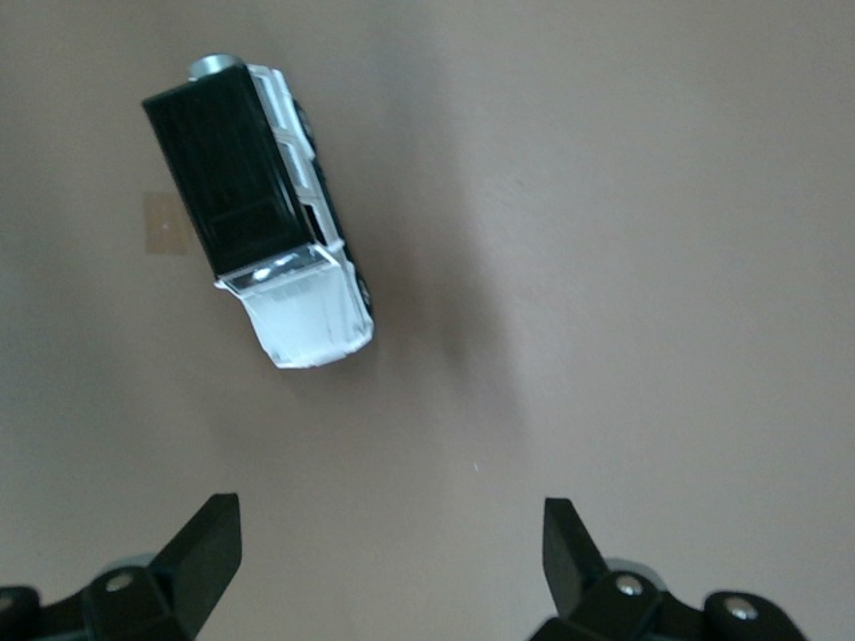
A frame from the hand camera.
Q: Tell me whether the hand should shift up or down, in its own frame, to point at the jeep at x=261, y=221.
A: up
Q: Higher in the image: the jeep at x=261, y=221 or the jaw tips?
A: the jeep at x=261, y=221
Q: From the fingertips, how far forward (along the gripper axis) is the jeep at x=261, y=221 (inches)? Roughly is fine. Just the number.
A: 2
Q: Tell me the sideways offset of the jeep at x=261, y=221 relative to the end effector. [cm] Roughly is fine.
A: left by 5
